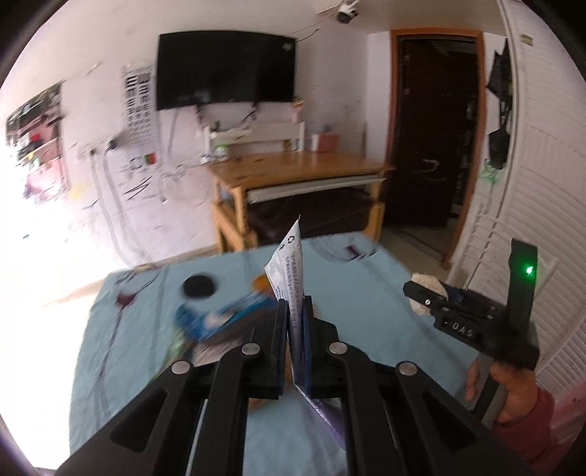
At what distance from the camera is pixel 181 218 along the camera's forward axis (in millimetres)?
1429

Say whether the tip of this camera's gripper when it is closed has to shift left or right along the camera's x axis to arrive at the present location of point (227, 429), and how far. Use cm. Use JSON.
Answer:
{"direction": "left", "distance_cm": 1.7}

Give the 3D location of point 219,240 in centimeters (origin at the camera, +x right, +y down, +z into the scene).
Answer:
(-53.9, -6.3, 157.1)

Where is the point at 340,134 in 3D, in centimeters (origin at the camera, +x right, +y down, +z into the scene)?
(41.3, -103.1, 180.3)

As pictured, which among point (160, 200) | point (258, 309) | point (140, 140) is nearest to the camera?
point (258, 309)

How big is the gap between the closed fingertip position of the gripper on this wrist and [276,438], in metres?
0.150

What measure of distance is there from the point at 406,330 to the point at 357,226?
1.292 metres

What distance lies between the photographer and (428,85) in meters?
1.390

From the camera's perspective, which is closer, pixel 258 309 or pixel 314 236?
pixel 258 309

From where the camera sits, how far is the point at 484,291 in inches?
33.90

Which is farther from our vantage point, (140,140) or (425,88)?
(425,88)

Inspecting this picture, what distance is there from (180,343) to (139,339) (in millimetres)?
90

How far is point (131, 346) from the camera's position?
228 mm

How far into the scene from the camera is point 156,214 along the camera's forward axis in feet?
4.309

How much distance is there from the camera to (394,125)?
64.59 inches

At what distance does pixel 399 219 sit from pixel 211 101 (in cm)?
199.7

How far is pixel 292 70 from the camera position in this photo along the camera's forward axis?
4.070 ft

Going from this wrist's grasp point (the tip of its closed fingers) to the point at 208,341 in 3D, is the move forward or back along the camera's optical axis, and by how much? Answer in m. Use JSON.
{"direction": "forward", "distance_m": 0.058}

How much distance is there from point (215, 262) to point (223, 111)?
1304 millimetres

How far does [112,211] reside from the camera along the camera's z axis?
3.656ft

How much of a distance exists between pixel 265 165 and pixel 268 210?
259 millimetres

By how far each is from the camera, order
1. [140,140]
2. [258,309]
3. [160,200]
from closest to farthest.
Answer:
[258,309], [140,140], [160,200]

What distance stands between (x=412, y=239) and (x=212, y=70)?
7.113 ft

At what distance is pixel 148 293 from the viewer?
0.316 metres

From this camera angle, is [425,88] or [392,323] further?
[425,88]

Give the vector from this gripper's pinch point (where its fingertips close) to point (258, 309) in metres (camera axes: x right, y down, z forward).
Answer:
(-0.037, 0.028, 0.099)

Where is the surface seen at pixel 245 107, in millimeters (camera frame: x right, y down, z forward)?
(-338, -982, 1301)
